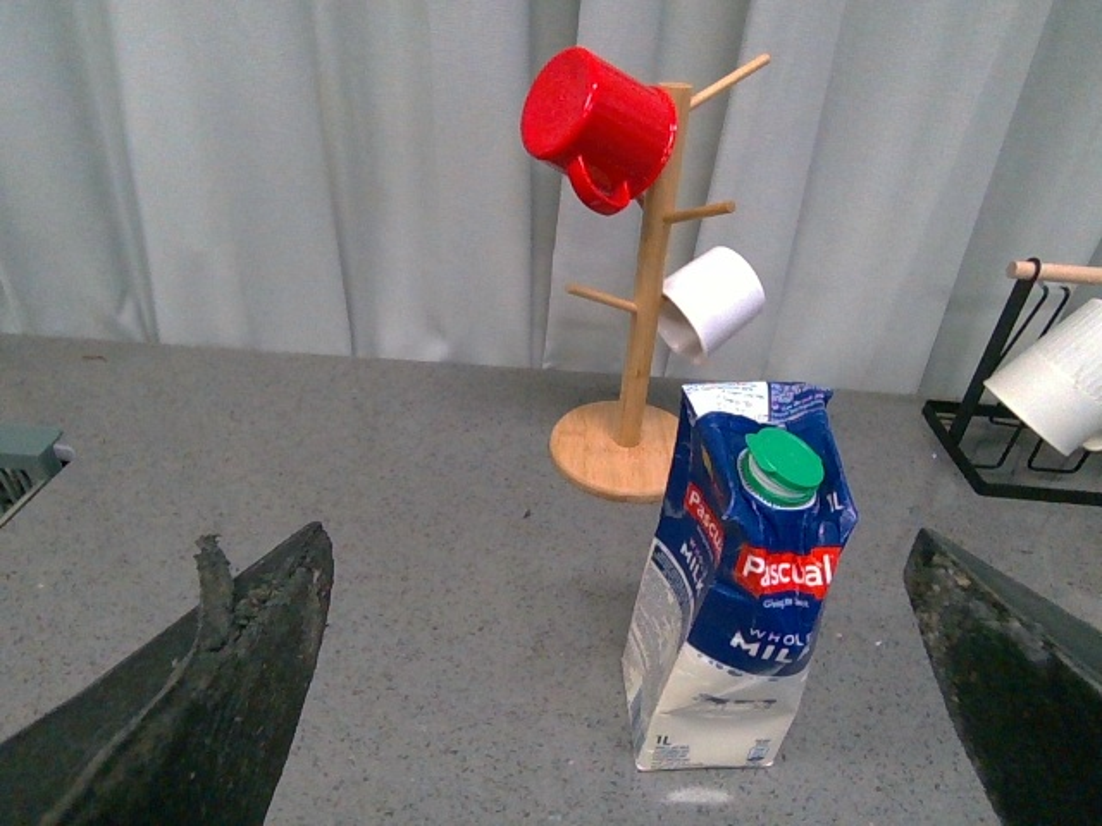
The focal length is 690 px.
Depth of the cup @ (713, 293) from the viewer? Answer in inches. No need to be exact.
around 20 in

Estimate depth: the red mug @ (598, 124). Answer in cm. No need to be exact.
around 39 cm

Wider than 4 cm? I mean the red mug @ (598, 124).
yes

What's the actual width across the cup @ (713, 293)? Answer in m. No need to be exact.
around 0.09 m

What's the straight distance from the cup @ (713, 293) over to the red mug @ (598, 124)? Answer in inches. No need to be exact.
around 7 in

